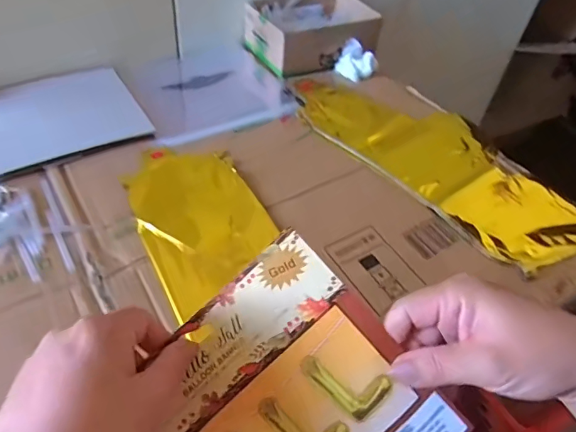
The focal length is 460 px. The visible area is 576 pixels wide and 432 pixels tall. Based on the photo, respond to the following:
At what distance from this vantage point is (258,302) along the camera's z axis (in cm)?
29.4

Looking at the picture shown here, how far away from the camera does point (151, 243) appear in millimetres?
452

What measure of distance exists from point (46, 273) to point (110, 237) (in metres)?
0.07

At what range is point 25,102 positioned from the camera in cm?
59.6

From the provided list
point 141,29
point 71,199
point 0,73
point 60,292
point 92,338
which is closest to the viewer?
point 92,338

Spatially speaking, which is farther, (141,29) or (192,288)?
(141,29)

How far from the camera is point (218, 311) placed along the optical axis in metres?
0.30

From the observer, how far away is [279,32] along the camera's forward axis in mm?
654

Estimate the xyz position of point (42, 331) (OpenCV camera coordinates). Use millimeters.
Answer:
(-206, 97, 388)

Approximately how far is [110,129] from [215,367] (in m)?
0.39

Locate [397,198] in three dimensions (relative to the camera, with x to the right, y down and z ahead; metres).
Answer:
(0.128, -0.021, 0.535)

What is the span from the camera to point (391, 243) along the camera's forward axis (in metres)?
0.49

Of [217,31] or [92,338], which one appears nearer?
[92,338]

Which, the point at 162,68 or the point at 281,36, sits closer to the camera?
the point at 281,36

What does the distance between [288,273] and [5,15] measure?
2.019 ft

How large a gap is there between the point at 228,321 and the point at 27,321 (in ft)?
0.68

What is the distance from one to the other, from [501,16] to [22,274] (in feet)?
4.25

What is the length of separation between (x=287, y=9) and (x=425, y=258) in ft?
1.59

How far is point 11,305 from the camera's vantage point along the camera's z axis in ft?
1.32

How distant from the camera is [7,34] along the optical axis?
642mm

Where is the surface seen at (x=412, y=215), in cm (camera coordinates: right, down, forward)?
(14.1, -0.1, 51.9)

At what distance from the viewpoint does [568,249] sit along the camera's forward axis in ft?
1.65

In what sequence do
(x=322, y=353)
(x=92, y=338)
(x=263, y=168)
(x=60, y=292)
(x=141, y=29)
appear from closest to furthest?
1. (x=92, y=338)
2. (x=322, y=353)
3. (x=60, y=292)
4. (x=263, y=168)
5. (x=141, y=29)
